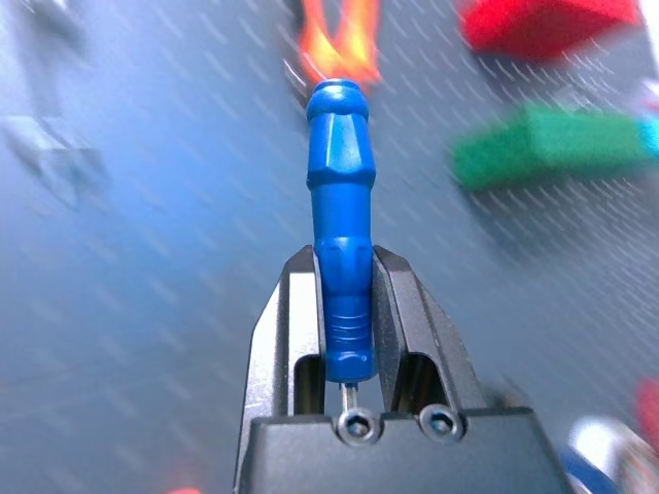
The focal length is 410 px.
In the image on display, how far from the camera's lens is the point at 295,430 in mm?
88

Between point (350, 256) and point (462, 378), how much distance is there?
0.071 m

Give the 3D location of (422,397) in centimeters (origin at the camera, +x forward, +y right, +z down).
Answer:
(12.4, 2.9, 4.6)

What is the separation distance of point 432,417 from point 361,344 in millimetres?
77

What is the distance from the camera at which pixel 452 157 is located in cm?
33.6

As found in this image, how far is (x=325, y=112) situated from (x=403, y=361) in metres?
0.113

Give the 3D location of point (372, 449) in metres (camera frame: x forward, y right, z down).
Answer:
(0.084, 0.009, 0.042)

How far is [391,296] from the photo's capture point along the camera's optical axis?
14.2cm

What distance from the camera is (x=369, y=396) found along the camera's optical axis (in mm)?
246

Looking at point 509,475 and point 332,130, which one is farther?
point 332,130

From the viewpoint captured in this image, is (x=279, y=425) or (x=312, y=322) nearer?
(x=279, y=425)

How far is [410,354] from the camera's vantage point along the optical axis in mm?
120

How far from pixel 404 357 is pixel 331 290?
5.5 centimetres

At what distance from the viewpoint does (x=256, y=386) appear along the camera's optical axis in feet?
0.364

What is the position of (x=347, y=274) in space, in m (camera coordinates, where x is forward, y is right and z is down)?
(0.169, 0.007, 0.010)

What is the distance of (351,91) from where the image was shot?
0.181 meters

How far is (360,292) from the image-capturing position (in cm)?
17.1

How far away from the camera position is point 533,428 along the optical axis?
9.0 centimetres

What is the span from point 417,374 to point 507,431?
38 millimetres
